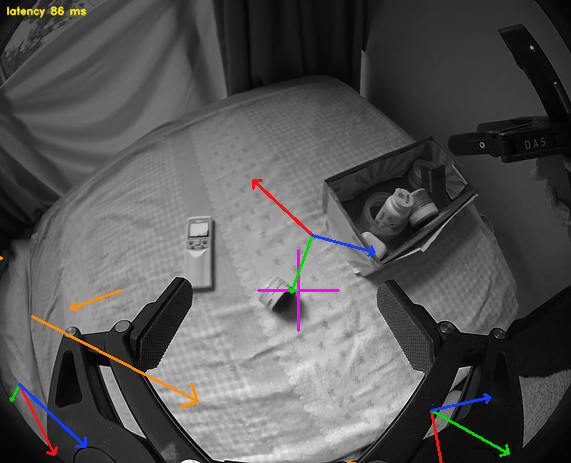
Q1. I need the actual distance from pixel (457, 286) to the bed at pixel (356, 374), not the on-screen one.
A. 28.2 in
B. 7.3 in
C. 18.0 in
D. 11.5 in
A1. D

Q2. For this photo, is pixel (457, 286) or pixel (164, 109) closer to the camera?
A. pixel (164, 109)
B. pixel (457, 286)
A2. B

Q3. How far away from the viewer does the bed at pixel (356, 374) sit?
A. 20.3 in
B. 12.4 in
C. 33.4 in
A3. B

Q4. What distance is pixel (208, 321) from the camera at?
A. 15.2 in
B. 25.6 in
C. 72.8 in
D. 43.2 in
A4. A

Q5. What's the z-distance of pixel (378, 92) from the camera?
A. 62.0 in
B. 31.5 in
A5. B

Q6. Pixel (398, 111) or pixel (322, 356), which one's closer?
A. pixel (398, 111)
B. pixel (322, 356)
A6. B

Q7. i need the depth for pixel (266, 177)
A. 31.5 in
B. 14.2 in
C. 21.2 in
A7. C

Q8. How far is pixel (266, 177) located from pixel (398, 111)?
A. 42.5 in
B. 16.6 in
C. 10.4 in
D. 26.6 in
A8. D

